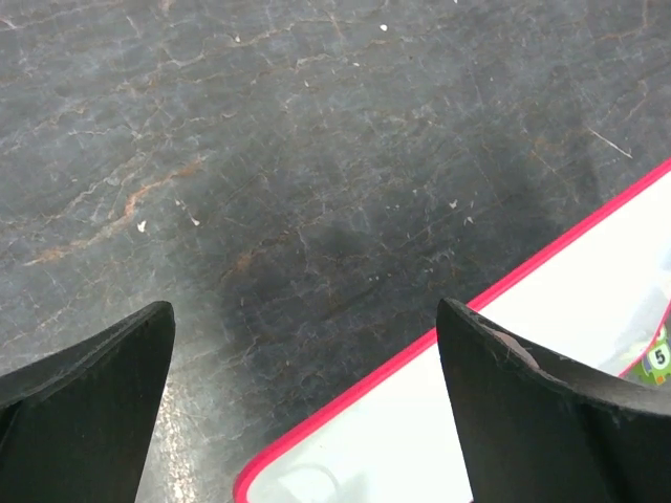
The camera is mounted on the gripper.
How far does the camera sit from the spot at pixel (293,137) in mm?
About 446mm.
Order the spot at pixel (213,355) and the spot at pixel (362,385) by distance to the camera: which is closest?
The spot at pixel (362,385) is closest.
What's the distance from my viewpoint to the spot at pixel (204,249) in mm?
Depth: 413mm.
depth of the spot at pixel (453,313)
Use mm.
It's about 133mm away.
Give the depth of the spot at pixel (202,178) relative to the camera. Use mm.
417mm from the camera.
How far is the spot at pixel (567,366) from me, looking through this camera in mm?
94mm.
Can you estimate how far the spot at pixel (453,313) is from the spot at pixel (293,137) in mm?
Somewhere around 348mm.
